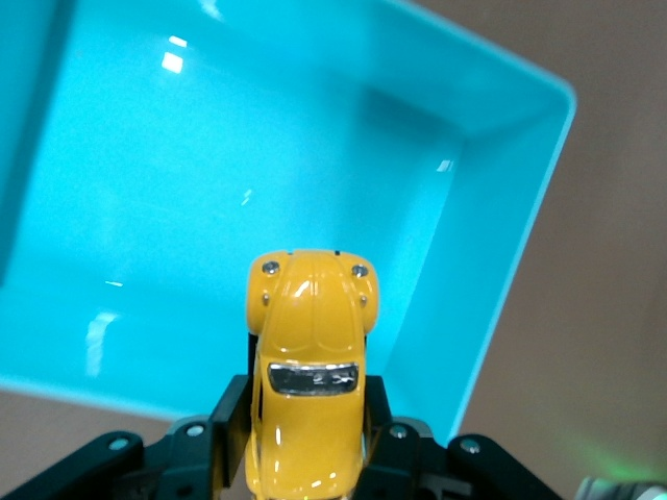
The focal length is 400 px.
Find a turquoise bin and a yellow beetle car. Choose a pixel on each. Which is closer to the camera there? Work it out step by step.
Turquoise bin: pixel (490, 260), depth ≈ 26.0 cm
Yellow beetle car: pixel (310, 366), depth ≈ 13.3 cm
Comparison: 13.3 < 26.0
Closer: yellow beetle car
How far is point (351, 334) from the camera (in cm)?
13.5
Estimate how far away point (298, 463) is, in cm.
13.2
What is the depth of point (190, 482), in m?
0.089
